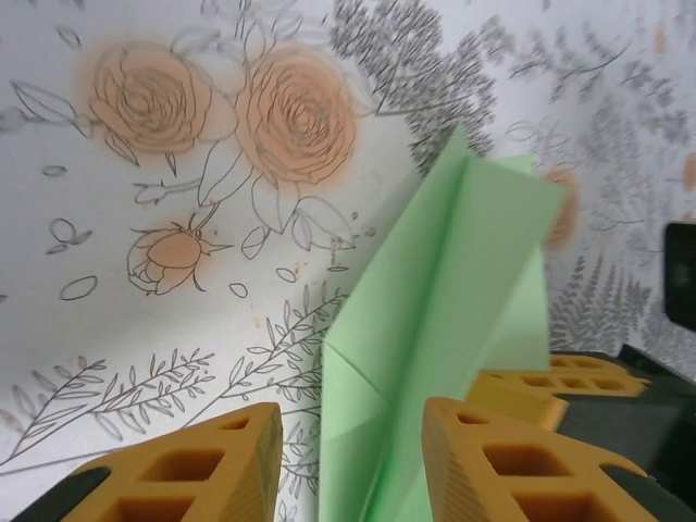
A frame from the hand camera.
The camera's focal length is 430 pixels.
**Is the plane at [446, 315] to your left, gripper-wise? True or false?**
false

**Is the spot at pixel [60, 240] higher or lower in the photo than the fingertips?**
higher

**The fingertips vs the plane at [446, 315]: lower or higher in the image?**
lower

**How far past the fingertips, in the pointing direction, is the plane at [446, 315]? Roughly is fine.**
about 2 inches

